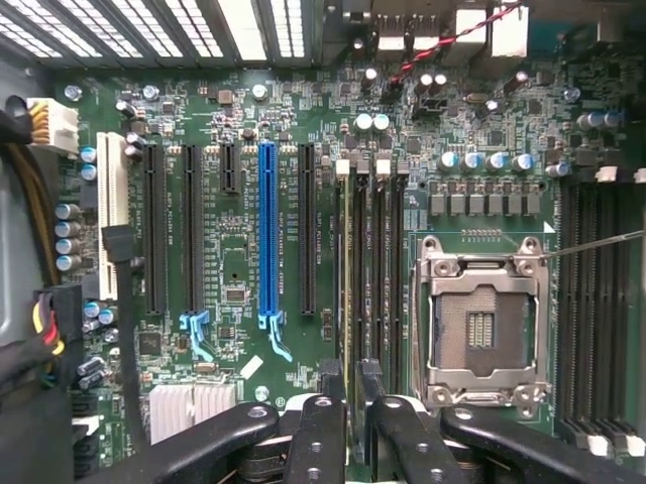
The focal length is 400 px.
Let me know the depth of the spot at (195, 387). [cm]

about 22.0 cm

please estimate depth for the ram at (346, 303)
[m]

about 0.204 m

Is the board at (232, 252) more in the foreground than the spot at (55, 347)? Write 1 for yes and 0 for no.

0

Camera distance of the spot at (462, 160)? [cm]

about 21.8 cm

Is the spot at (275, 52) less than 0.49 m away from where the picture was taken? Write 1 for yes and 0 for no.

1

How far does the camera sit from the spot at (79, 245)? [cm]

about 21.9 cm

